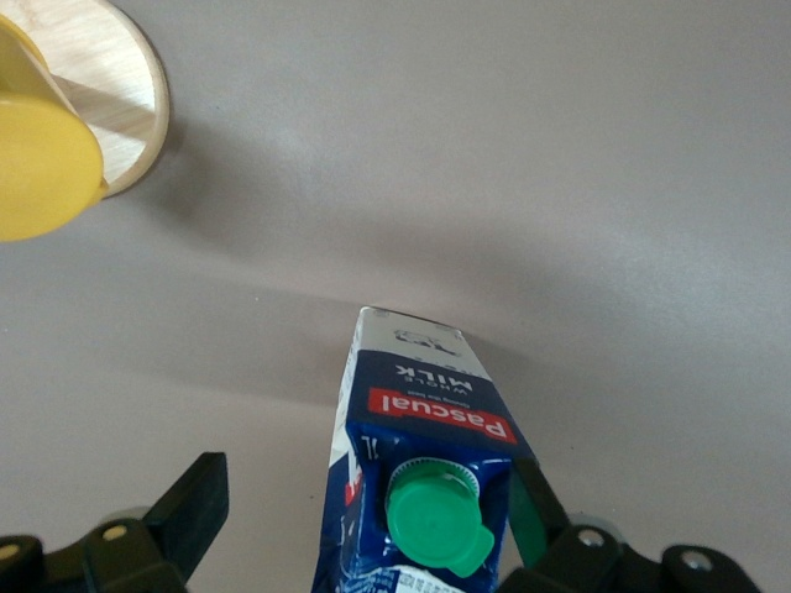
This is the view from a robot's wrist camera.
If the gripper visits the yellow cup and then comes home, is the homeward part of the trip rightward as seen from the wrist camera?
yes

To slip past the yellow cup without contact, should the gripper travel along the right or left part of the frame?
right

Stitching this image onto the right end of a panorama, would the wooden disc sit nearer the stitch line than the far edge?
yes

With y measured upward from the image's bottom edge, which of the yellow cup or the green cap at (x=435, y=525) comes first when sorting by y descending?
the yellow cup

Cropping in from just one edge, from which edge, top or bottom, would the wooden disc survive longer than the green cap at (x=435, y=525)?
bottom

Which side of the wooden disc do I put my fingers on to slide it closer to the gripper, left or right, in the camera view?
left

